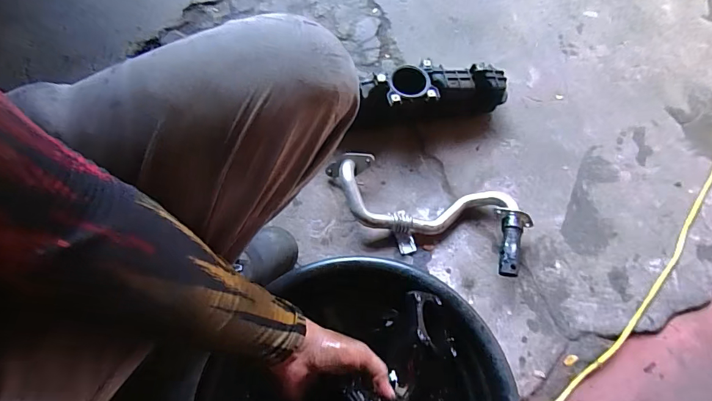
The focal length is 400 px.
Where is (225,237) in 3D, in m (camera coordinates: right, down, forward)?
(-0.120, 0.034, 0.368)

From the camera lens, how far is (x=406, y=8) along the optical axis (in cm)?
92.3

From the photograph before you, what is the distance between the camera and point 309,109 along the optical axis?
331 millimetres

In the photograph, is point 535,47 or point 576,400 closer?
point 576,400

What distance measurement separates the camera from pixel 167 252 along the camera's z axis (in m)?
0.305

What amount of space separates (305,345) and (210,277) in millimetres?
133

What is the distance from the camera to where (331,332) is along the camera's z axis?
1.440 ft

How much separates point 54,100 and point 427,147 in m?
0.596

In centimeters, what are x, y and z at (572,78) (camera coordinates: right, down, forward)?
(46.5, -26.2, 86.1)

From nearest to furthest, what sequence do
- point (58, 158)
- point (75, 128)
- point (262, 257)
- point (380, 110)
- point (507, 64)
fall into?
point (58, 158) < point (75, 128) < point (262, 257) < point (380, 110) < point (507, 64)

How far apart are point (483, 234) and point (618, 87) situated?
0.467 metres

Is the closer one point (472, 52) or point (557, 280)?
point (557, 280)

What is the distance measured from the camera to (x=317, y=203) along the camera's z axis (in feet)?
2.381

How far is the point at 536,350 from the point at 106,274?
61.9 centimetres

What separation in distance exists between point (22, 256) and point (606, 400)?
76.4 centimetres

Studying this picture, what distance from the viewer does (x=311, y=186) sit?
0.739 m

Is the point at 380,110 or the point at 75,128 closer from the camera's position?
the point at 75,128

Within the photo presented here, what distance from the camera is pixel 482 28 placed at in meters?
0.902

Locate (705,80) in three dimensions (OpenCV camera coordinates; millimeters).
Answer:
(756, -258, 867)

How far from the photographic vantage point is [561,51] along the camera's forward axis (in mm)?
892

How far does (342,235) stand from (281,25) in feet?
1.377

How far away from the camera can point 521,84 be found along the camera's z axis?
0.852 m

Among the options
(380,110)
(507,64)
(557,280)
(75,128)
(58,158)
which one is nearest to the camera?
(58,158)
